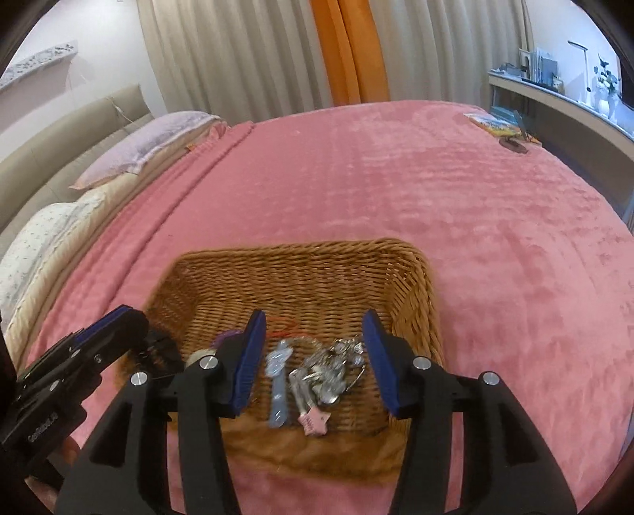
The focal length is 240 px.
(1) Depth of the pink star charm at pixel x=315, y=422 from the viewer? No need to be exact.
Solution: 0.15 meters
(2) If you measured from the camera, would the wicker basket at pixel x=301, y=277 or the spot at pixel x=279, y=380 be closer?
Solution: the spot at pixel x=279, y=380
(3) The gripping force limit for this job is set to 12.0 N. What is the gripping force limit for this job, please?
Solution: 12.0 N.
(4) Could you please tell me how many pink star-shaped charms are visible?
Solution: Just one.
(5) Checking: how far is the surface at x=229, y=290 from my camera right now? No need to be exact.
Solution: 0.27 meters
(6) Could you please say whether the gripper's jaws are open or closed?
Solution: The gripper's jaws are open.
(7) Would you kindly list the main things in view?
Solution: There is a bed with a pink cover, pillows, a wicker basket holding small trinkets, curtains, a shelf or desk with items on it, and a black gripper with blue tips.
